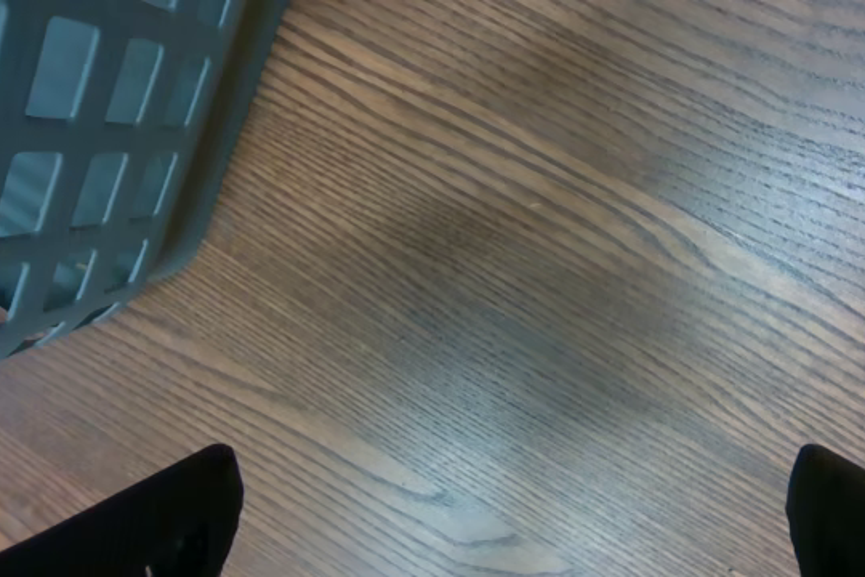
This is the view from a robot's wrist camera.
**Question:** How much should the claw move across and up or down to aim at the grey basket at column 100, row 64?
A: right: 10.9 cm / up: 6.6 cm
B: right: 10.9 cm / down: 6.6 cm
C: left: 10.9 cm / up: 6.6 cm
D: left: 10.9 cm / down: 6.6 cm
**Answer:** C

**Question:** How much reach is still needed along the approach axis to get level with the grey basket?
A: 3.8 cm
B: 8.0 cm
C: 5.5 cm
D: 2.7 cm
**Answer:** B

